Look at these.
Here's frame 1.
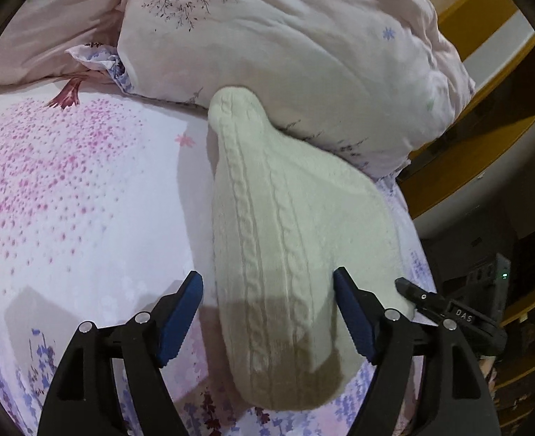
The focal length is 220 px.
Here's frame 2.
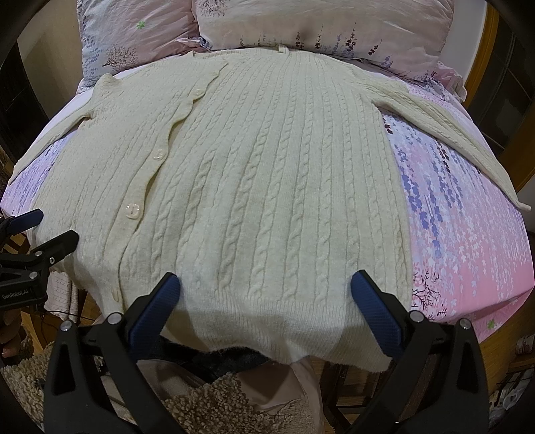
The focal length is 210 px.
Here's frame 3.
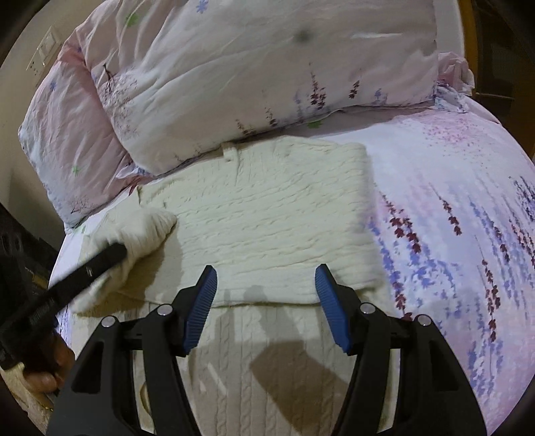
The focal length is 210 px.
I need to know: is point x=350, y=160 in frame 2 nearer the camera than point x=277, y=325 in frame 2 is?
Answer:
no
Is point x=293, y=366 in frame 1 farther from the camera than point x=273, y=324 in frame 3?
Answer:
no
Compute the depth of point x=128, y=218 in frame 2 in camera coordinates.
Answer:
approximately 12.3 cm
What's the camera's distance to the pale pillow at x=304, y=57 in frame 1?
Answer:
approximately 15.9 cm
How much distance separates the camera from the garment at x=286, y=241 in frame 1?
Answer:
approximately 11.1 cm
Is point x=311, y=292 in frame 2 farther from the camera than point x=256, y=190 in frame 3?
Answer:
no
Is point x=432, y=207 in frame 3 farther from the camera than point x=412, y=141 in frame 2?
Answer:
no
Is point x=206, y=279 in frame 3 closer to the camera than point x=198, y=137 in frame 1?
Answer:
yes
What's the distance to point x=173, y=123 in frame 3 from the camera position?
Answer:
approximately 22.8 cm
